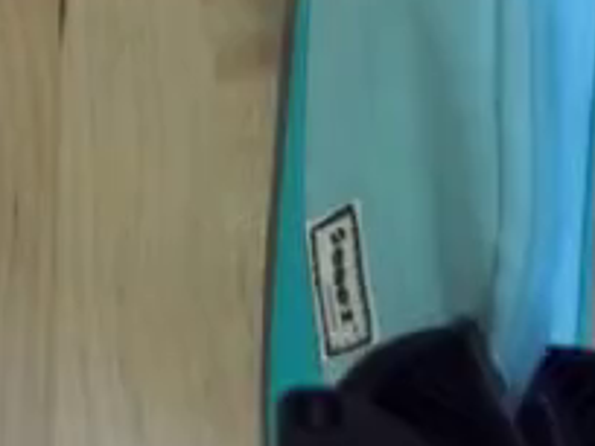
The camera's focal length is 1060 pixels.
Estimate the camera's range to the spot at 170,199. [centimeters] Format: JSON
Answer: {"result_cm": 29.3}
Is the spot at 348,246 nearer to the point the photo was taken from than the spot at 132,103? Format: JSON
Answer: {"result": true}
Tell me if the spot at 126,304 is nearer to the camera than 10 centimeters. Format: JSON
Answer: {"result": false}
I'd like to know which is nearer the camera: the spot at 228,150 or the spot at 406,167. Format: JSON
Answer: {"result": "spot at 406,167"}
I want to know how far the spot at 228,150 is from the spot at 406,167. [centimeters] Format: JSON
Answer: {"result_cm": 9.4}
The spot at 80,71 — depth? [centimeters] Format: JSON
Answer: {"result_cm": 30.6}
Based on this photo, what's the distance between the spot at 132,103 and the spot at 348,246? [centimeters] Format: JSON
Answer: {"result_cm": 10.5}
